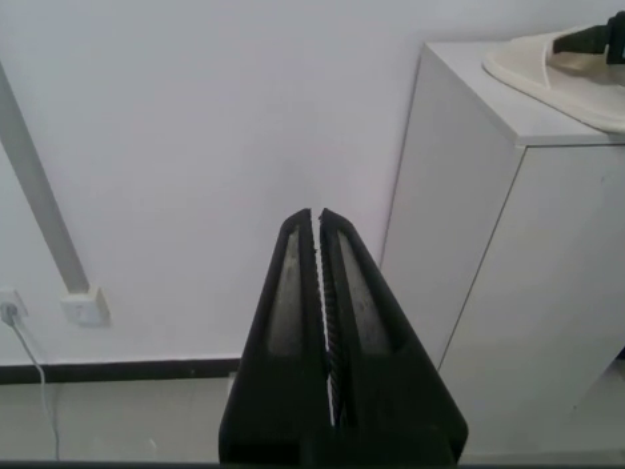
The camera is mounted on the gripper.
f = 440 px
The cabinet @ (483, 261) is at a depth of 41.5 cm.
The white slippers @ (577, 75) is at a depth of 42.0 cm.
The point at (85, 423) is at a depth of 83.9 cm.
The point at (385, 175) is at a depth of 65.0 cm.
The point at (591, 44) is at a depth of 39.2 cm.
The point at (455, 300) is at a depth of 47.6 cm.
